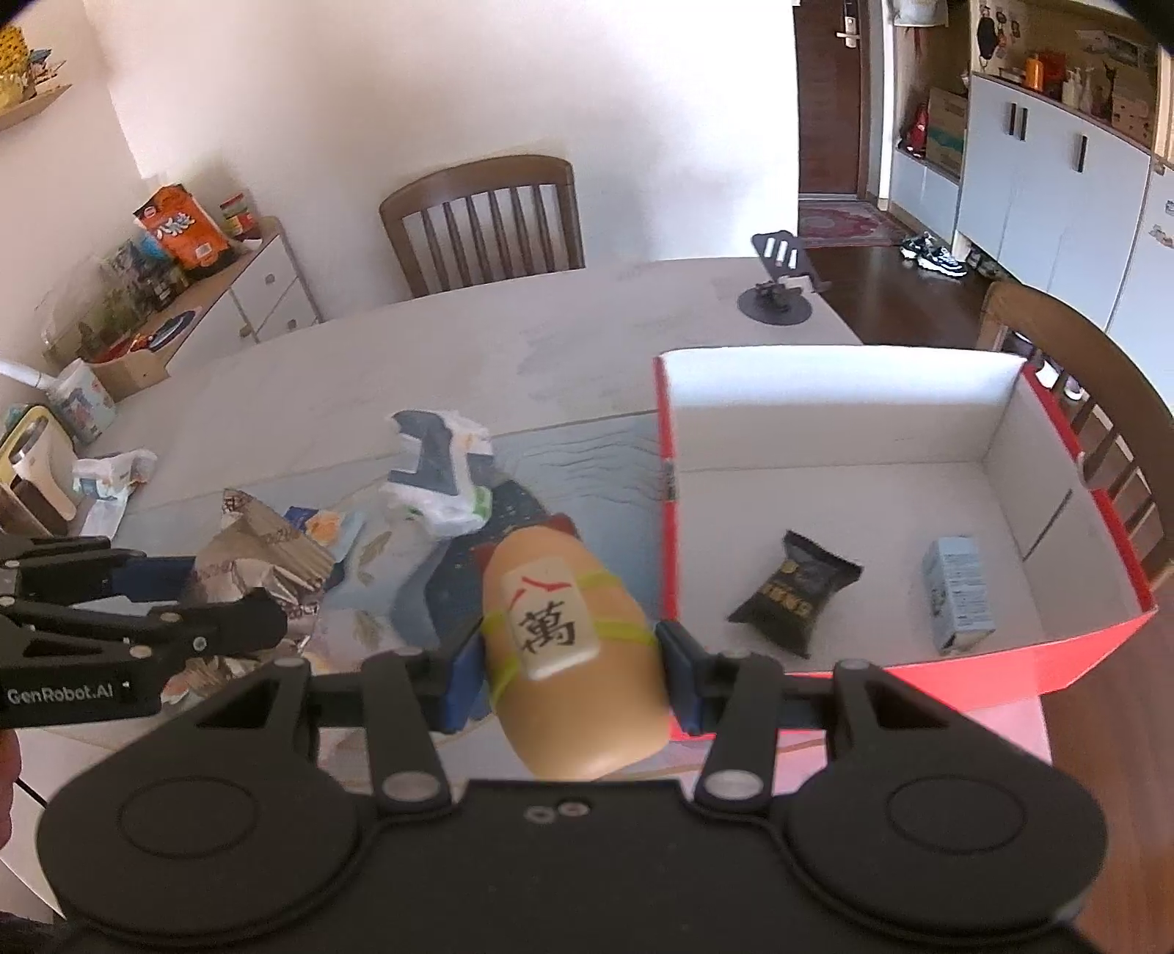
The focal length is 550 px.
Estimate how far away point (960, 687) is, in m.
0.21
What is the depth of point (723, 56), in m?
0.88
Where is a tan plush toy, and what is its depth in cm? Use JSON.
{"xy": [572, 654], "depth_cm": 11.2}
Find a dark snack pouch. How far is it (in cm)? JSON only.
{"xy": [784, 607], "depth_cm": 29.5}
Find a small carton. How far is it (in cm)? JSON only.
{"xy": [960, 607], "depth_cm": 26.4}
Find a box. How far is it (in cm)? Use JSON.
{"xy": [874, 452], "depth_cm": 37.4}
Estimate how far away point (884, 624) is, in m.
0.30
